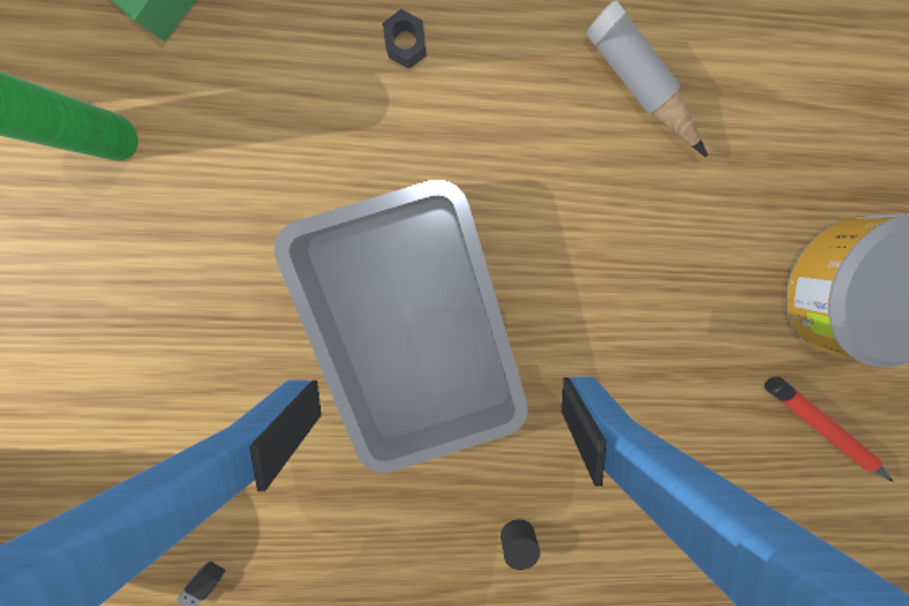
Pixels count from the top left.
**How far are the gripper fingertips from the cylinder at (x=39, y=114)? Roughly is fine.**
190mm from the fingertips.

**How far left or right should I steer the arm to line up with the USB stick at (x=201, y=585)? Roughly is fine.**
About 158mm to the left, I think.

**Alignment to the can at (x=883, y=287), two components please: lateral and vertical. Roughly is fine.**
It needs 228mm to the right and 17mm up.

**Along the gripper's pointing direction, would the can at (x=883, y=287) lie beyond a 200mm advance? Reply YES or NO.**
NO

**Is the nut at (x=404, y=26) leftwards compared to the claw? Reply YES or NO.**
YES

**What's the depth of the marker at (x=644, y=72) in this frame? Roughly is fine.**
Looks like 184mm.

